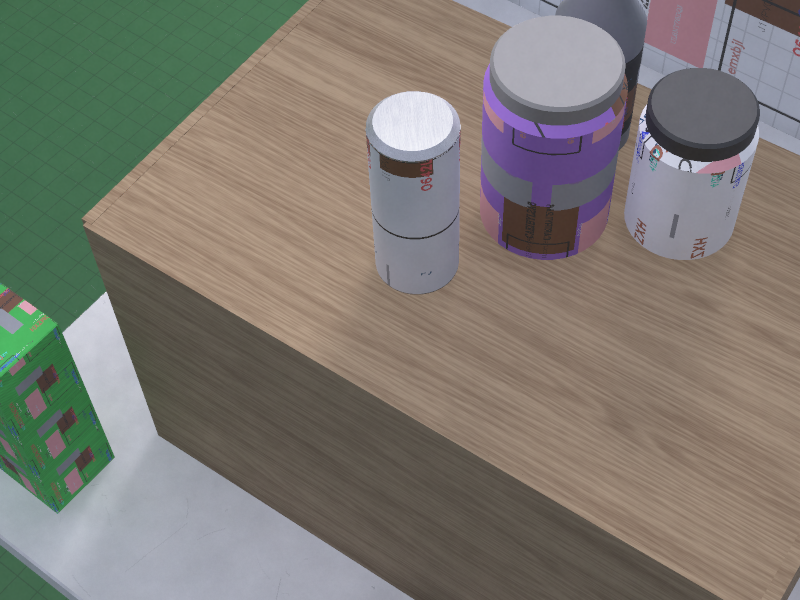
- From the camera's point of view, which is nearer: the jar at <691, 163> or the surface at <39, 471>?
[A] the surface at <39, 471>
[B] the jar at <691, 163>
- B
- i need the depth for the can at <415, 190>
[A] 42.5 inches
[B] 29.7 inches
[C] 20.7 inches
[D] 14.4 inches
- B
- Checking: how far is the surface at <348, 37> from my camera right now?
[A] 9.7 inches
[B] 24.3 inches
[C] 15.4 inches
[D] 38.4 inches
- D
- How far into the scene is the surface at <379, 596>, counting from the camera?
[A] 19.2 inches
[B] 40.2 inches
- B
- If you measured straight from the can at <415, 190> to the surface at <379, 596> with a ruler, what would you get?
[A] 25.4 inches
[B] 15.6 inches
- B
